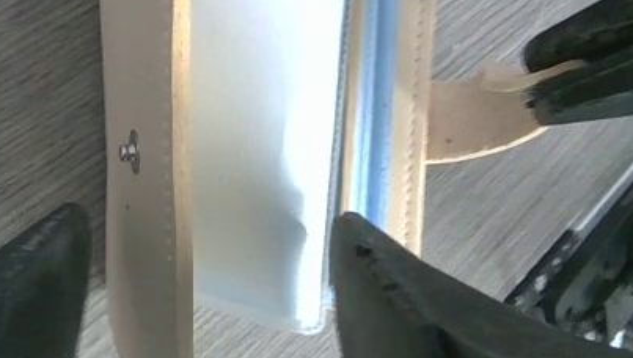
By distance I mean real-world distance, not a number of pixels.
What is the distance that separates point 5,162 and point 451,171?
0.187m

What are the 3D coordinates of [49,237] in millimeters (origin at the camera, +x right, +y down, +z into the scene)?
(-46, 10, 114)

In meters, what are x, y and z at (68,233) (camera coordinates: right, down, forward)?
(-0.046, 0.010, 0.120)

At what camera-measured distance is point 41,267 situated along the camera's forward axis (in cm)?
10.3

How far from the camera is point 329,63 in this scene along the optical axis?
15.6cm

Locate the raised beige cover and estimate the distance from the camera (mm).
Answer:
(150, 41), 127 mm

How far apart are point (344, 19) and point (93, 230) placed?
0.087 metres

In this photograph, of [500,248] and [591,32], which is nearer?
[591,32]

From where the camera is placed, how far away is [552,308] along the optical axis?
0.364 meters

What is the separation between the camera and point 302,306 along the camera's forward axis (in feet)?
0.555

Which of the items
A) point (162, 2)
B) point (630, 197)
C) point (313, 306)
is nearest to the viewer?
point (162, 2)

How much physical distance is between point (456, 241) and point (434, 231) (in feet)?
0.057

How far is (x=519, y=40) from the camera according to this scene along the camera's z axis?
0.306 m

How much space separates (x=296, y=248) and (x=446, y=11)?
0.467 ft

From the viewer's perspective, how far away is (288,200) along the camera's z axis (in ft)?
0.526

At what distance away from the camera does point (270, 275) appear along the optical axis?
0.166 m

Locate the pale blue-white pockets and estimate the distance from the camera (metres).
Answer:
[267, 104], 0.152 metres

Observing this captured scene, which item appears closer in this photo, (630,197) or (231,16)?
(231,16)

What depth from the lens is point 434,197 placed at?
0.287 meters
